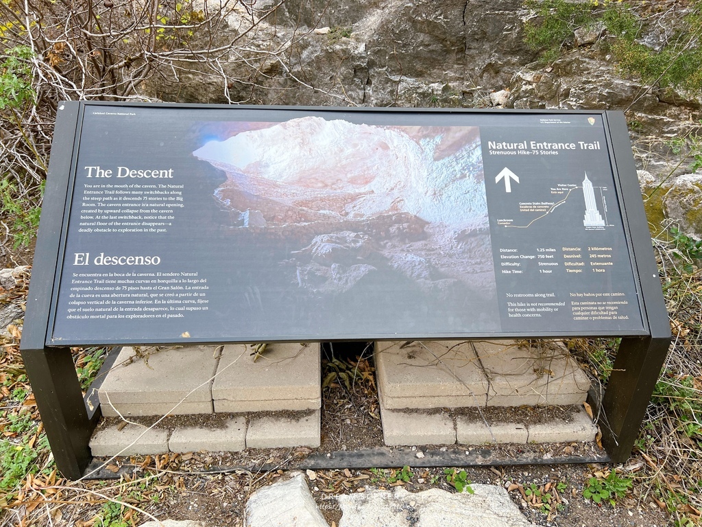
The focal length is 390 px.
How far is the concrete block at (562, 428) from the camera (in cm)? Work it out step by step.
Edges: (527, 429), (596, 427)
Real span ≈ 38.9 cm
Span in pixels = √((596 - 527)² + (429 - 427)²) = 69 px
Depth = focal length × real span / span in pixels = 390 × 38.9 / 69 = 219.9 cm
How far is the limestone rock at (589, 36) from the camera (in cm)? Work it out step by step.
Edges: (573, 37), (605, 29)
Real span ≈ 35.4 cm
Span in pixels = √((605 - 573)² + (37 - 29)²) = 33 px
Depth = focal length × real span / span in pixels = 390 × 35.4 / 33 = 418.4 cm
